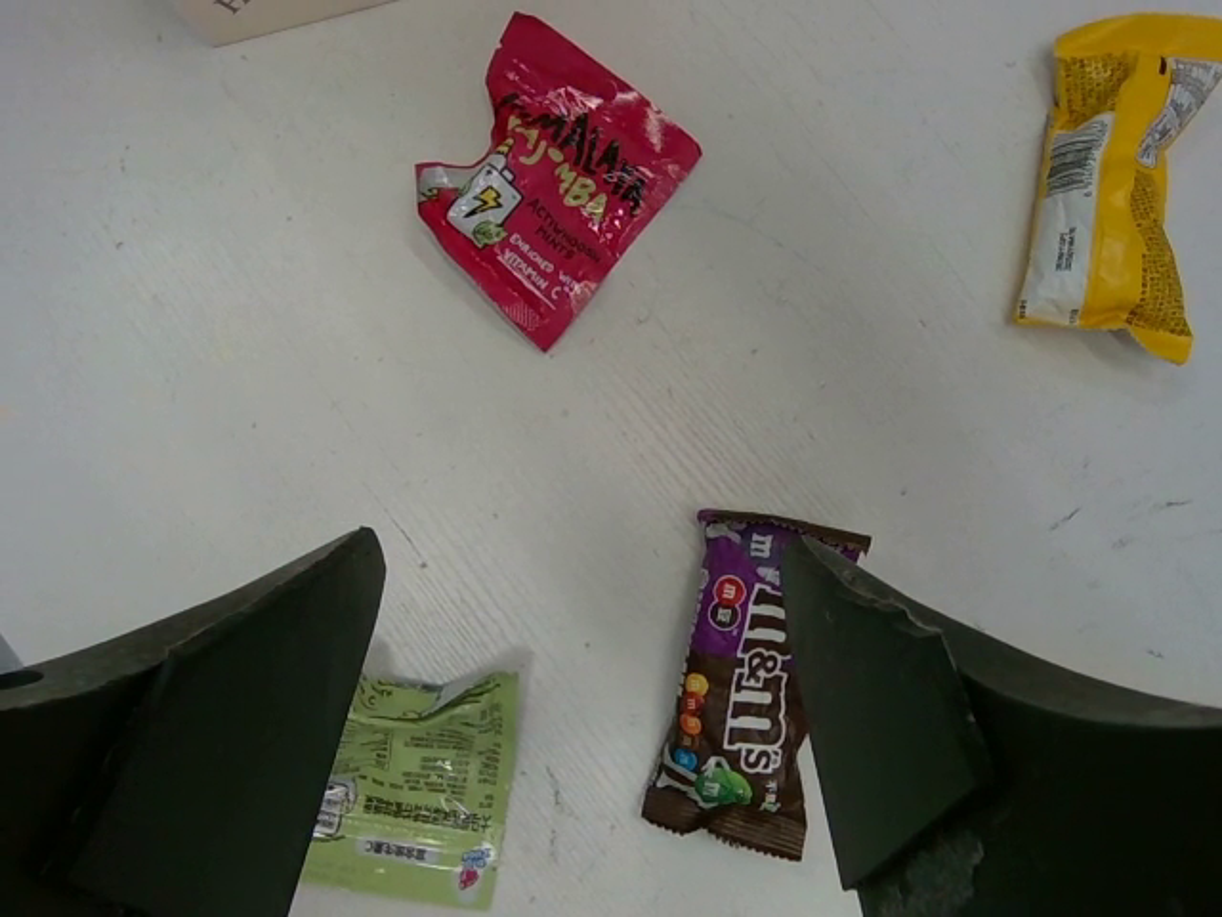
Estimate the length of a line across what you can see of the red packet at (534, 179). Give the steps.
Real span: about 9.5 cm
Edges: (466, 267), (615, 76)
Span in the image = sqrt((615 - 466)^2 + (267 - 76)^2) = 242 px
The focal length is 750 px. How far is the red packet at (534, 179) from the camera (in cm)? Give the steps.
Distance = focal length * real span / span in the image = 750 * 9.5 / 242 = 29.4 cm
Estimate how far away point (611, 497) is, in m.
0.30
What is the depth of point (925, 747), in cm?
8.3
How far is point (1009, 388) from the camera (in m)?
0.30
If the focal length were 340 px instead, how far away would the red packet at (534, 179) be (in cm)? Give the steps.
Distance = focal length * real span / span in the image = 340 * 9.5 / 242 = 13.3 cm
